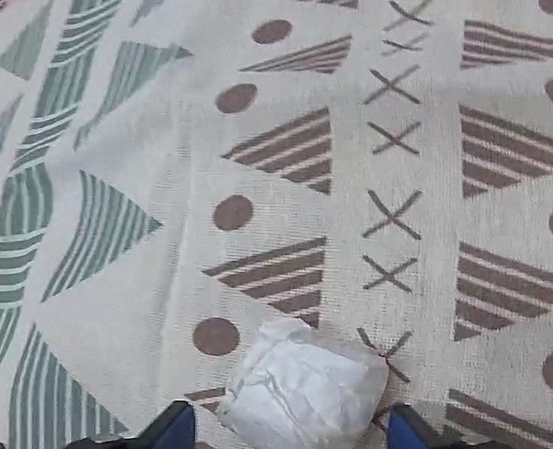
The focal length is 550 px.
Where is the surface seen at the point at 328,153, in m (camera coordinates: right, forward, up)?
(0.018, 0.191, 0.025)

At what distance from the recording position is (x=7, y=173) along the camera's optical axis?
12.55 inches

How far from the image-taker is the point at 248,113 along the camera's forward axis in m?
0.213

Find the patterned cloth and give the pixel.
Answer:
[422, 87]

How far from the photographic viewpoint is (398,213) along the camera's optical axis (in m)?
0.175

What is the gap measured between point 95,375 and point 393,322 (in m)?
0.121

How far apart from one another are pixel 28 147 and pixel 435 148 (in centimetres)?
24.6

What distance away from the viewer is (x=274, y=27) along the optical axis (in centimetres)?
22.6

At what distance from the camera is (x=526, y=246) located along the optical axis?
15.3cm

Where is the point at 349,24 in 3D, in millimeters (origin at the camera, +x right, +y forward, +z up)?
(28, 208, 80)

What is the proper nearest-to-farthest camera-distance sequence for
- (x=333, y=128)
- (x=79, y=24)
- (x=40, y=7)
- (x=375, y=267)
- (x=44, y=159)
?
(x=375, y=267)
(x=333, y=128)
(x=44, y=159)
(x=79, y=24)
(x=40, y=7)

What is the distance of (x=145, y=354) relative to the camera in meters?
0.202

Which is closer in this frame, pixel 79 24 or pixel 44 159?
pixel 44 159

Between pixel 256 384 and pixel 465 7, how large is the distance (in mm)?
150

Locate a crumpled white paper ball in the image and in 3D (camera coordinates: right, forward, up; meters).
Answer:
(305, 403), at (0.008, 0.143, -0.048)

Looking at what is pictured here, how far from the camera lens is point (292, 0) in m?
0.228

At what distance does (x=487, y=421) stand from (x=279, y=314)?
0.076 m

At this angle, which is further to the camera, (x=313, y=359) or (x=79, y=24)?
(x=79, y=24)

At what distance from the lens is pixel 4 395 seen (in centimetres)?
23.0
